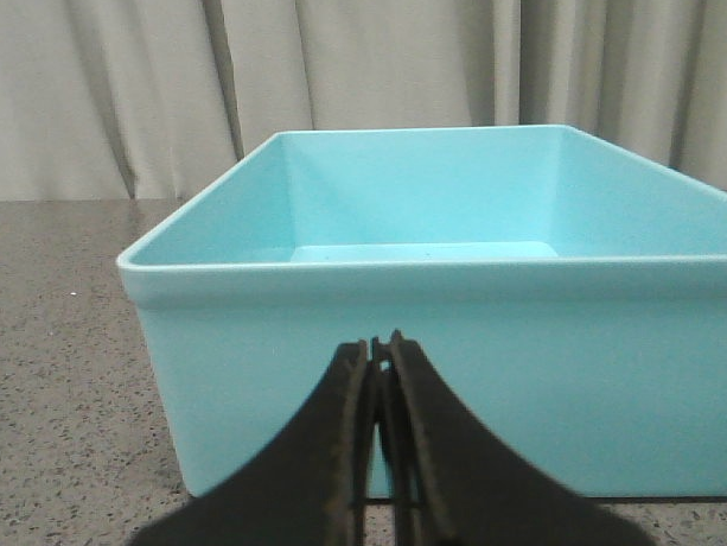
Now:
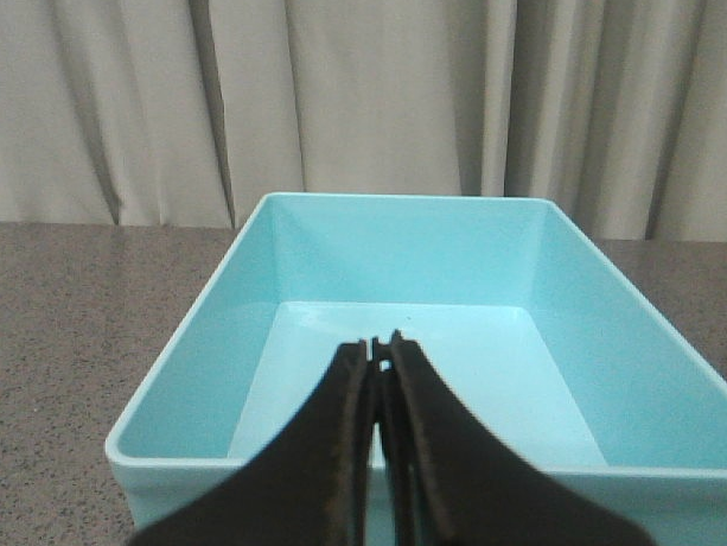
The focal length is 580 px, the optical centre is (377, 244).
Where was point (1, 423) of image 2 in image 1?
[17, 344]
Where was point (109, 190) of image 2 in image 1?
[124, 165]
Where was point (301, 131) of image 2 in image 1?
[312, 95]
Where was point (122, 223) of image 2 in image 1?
[138, 197]
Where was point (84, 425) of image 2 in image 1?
[101, 343]
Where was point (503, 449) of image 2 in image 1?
on the gripper
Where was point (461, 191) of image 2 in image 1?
hidden
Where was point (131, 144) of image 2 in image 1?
[144, 116]
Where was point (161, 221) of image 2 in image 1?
[176, 193]
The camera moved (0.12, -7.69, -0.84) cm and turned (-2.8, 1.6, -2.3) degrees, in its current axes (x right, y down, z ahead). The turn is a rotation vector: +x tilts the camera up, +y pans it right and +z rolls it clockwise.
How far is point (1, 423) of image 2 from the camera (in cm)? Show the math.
In image 1: (17, 344)
Lens distortion: small
Corrected for the turn = (17, 344) rotated by (2.8, -1.6, 2.3) degrees = (-7, 302)
Disparity in y = 302 − 423 = -121 px
Pixels from centre = 302 − 244 = 58 px
Depth = (focal length × move down − pixels from centre × move ahead) ÷ disparity = (580 × (-7.69) − 58 × (-0.84)) ÷ (-121) = (-4460.2 − (-48.72)) ÷ (-121) = -4411.48 ÷ (-121) = 36.5 cm
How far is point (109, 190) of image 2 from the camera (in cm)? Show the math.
In image 1: (124, 165)
Lens distortion: small
Corrected for the turn = (124, 165) rotated by (2.8, -1.6, 2.3) degrees = (106, 124)
Disparity in y = 124 − 190 = -66 px
Pixels from centre = 124 − 244 = -120 px
Depth = (focal length × move down − pixels from centre × move ahead) ÷ disparity = (580 × (-7.69) − (-120) × (-0.84)) ÷ (-66) = (-4460.2 − 100.8) ÷ (-66) = -4561 ÷ (-66) = 69.1 cm
